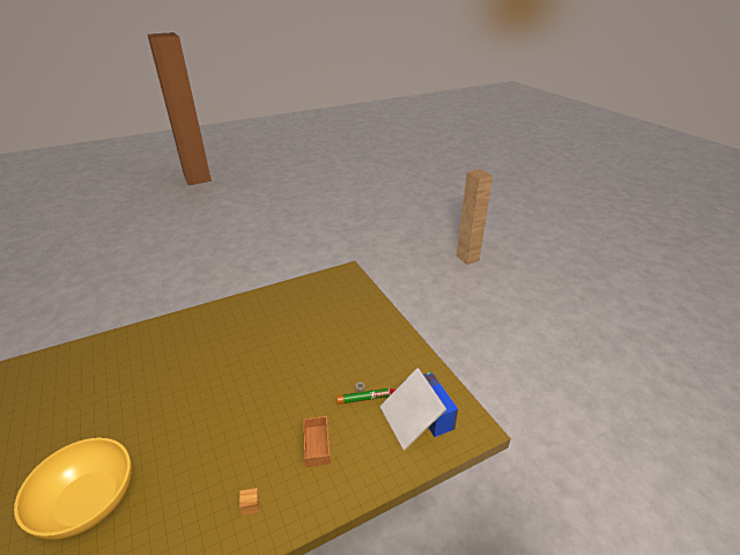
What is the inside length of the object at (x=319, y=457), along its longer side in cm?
7 centimeters
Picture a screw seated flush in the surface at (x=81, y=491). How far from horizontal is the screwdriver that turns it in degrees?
90°
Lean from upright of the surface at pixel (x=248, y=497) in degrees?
90°
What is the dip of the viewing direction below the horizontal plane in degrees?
36°
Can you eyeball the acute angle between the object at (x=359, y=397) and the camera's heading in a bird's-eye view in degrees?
80°
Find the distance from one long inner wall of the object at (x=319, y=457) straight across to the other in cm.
4 centimeters
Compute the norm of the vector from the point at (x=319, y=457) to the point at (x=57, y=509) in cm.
38 centimeters
